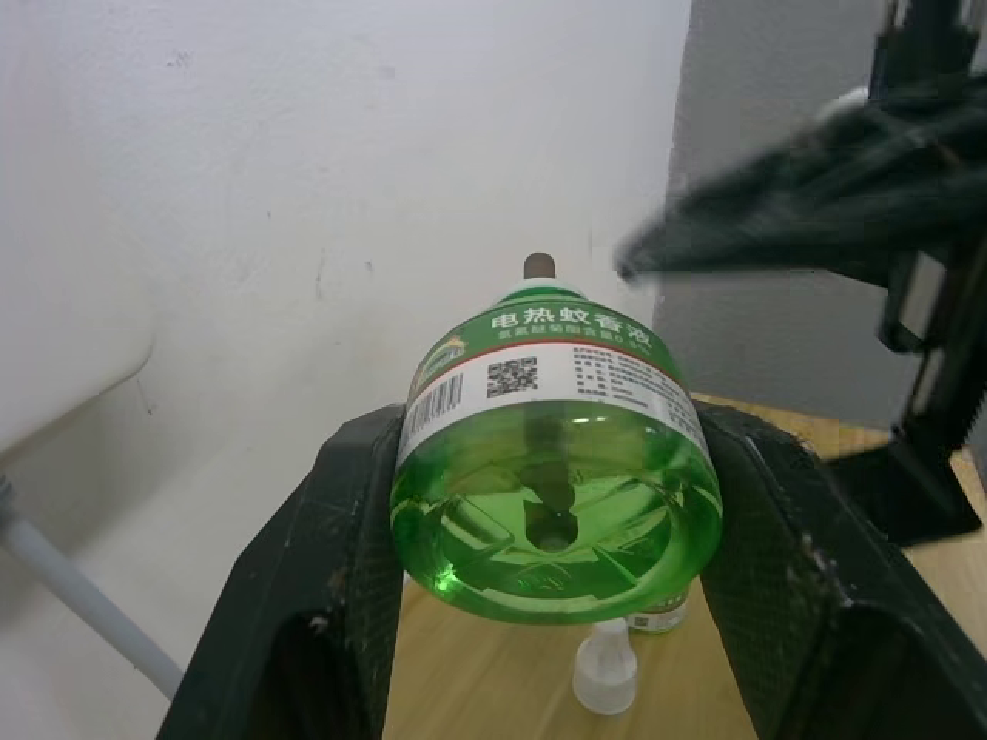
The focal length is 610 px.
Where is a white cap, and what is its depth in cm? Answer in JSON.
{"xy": [605, 679], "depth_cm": 25.7}
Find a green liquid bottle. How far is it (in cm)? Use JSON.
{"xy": [557, 492], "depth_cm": 7.4}
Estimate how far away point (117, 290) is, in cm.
13.7
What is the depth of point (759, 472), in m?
0.070
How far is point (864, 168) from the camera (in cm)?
8.7
